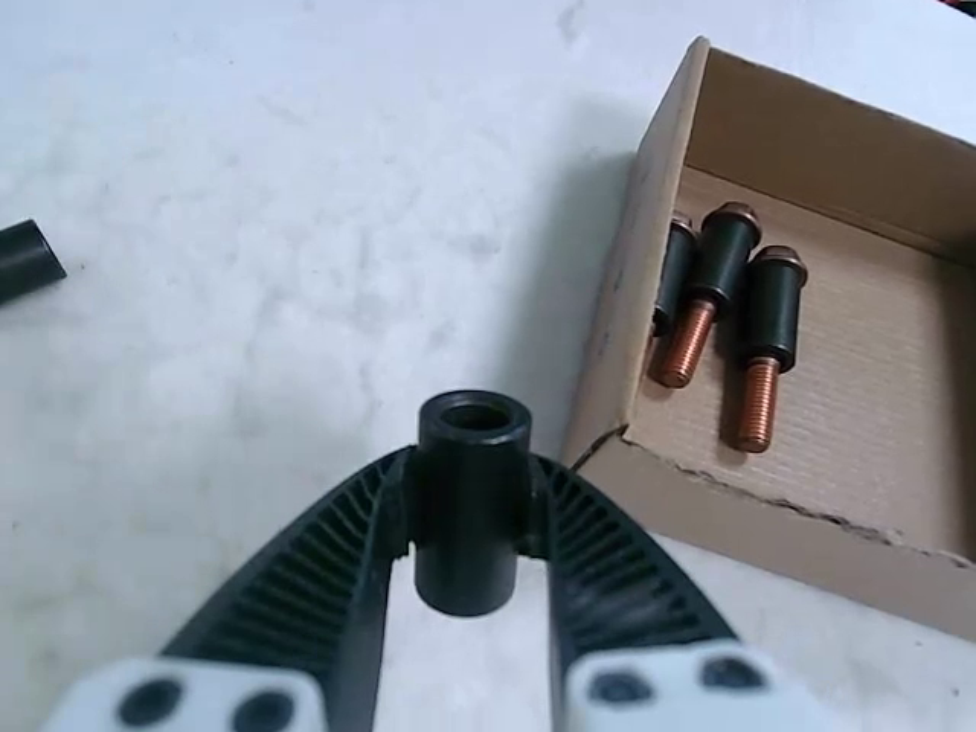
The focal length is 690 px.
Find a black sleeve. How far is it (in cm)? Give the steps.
Pixel: (475, 520)
Edge pixels: (469, 391), (469, 616)
Size in the image = 616 − 391 = 225 px
True size ≈ 4.3 cm
Depth = focal length × true size ÷ size in the image = 690 × 4.3 ÷ 225 = 13.2 cm
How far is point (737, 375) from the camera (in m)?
0.222
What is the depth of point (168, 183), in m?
0.221
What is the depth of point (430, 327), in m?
0.213
